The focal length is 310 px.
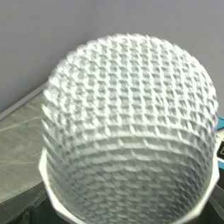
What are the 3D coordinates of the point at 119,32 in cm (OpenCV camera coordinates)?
(2.0, -19.1, 75.0)

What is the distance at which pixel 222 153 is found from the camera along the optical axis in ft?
0.86

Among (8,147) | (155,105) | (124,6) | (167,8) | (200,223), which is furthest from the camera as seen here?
(124,6)

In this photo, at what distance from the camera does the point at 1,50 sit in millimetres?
555

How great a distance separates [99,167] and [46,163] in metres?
0.02

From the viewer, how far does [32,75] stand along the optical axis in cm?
66.9

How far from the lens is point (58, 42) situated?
2.263 feet

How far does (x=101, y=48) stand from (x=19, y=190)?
46.0 centimetres

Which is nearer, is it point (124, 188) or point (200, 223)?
point (124, 188)

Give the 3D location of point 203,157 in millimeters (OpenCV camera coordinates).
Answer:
(24, 12, 77)

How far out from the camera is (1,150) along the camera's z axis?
1.769 feet

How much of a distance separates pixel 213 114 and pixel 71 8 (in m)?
0.64

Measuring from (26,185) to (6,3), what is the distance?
29.3cm

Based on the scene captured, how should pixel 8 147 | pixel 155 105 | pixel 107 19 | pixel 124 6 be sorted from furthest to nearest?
pixel 107 19 → pixel 124 6 → pixel 8 147 → pixel 155 105

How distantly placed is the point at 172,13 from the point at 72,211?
62.3 centimetres

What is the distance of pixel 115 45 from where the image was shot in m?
0.08

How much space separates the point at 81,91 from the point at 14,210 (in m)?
0.04

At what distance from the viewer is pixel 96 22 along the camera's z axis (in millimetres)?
776

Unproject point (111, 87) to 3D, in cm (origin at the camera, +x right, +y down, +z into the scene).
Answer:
(0.0, -0.6, 7.3)

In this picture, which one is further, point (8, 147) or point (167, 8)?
point (167, 8)

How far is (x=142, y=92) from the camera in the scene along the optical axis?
2.84 inches

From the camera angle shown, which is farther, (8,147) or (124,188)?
(8,147)

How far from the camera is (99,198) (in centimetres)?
7.6
